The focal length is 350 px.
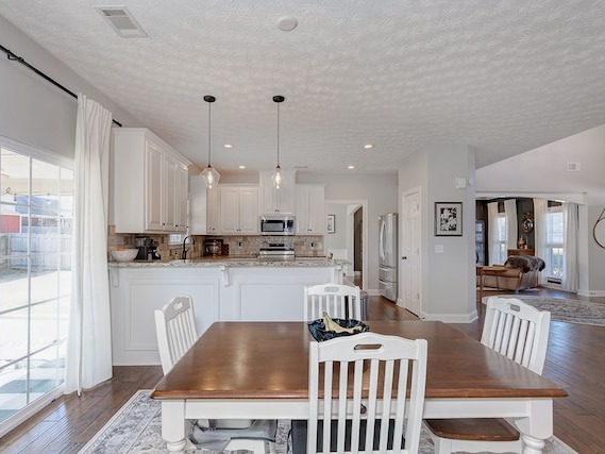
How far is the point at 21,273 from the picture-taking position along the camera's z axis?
240 cm

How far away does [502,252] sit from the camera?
1040 cm

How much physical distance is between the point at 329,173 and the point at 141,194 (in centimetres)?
442

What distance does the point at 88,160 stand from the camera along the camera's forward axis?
9.30ft

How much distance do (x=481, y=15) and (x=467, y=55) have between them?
19.5 inches

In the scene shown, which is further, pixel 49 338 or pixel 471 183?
pixel 471 183

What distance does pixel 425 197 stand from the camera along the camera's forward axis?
5.16 meters

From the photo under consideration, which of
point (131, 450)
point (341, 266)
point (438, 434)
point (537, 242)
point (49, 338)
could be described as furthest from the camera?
point (537, 242)

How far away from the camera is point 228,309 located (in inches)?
136

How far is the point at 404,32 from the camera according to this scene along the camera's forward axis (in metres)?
2.31

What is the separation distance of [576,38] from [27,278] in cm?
411

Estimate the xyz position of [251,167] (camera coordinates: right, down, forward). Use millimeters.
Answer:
(-961, -1119, 6619)

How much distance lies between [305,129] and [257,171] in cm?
298

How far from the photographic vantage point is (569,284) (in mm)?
7819

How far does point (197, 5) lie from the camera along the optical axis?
6.65 feet

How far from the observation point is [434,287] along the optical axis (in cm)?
507

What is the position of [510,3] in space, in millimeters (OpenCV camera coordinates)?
(1191, -1277, 2033)

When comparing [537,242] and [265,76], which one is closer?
[265,76]

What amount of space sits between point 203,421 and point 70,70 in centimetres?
283

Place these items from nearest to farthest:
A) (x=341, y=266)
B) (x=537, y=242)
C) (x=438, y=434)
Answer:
(x=438, y=434) → (x=341, y=266) → (x=537, y=242)

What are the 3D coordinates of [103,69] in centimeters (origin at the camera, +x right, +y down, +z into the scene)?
(-157, -125, 278)

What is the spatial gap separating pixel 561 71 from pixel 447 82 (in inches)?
34.1

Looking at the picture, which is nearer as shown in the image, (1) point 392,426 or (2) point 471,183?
(1) point 392,426
